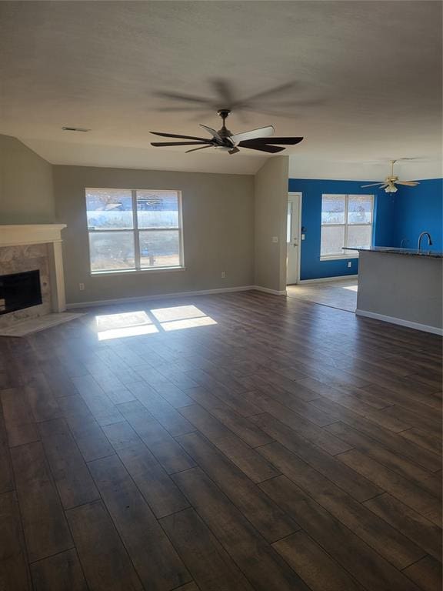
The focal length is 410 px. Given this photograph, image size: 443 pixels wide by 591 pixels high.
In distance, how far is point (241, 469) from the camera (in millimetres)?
2473

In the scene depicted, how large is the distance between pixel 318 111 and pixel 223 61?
175 centimetres

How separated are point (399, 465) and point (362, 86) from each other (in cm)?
299

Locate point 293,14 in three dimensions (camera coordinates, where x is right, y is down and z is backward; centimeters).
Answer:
(39, -153, -221)

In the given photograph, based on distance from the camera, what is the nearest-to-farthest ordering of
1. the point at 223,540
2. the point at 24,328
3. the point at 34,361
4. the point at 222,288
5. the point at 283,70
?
the point at 223,540
the point at 283,70
the point at 34,361
the point at 24,328
the point at 222,288

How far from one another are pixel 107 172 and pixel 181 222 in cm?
162

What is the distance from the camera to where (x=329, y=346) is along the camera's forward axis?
4824 mm

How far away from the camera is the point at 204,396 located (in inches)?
137

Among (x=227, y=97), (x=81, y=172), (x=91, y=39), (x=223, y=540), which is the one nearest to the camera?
(x=223, y=540)

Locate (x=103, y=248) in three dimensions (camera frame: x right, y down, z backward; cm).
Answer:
(-211, -85, -726)

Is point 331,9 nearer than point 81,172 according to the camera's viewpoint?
Yes

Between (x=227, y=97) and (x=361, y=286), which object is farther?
(x=361, y=286)

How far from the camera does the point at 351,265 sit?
1045 centimetres

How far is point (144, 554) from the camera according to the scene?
1.86 meters

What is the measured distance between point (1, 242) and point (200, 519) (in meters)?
4.88

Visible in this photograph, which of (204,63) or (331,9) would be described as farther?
(204,63)

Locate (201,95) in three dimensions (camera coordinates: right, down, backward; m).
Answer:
(-0.18, -1.80, -3.64)

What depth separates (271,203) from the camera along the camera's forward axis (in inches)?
313

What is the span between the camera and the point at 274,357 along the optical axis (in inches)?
176

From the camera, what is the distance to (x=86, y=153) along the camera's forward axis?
6.43m

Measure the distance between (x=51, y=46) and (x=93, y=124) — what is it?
2205 mm

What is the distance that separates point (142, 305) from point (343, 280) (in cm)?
531

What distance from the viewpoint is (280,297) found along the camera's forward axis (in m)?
7.90
